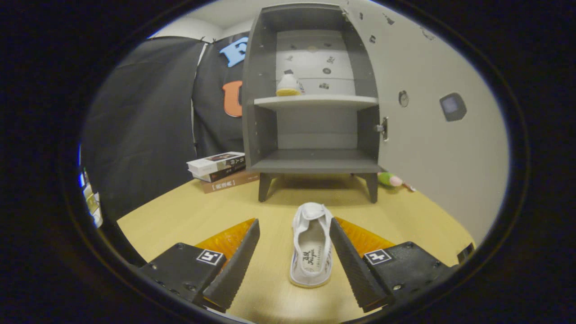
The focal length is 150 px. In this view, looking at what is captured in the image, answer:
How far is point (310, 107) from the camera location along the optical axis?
483mm

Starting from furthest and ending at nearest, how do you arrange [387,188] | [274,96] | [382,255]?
[274,96] → [387,188] → [382,255]

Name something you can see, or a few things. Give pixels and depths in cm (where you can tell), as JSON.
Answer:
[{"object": "white shoe", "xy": [311, 245]}, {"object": "grey shoe cabinet", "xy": [315, 99], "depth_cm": 32.3}, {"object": "wooden table", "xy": [180, 216], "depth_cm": 31.4}]

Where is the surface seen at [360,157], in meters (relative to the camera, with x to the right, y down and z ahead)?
(0.209, -0.037, 0.421)

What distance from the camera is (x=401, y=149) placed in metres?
0.220

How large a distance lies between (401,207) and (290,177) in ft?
1.413

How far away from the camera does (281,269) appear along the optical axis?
183 mm

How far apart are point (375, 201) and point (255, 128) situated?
0.416m

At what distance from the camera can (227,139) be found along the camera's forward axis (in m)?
0.843

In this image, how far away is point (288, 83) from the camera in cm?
31.3

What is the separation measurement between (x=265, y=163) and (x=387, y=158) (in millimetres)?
305

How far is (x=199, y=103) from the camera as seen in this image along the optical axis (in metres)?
0.788

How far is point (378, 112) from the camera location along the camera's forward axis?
316 millimetres

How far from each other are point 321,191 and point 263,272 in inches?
13.23

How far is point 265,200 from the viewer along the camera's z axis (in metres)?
0.426

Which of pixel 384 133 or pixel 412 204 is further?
pixel 412 204

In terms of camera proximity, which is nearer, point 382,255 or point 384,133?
point 382,255

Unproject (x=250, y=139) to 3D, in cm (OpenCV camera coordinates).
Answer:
(-10.5, -8.2, 35.8)
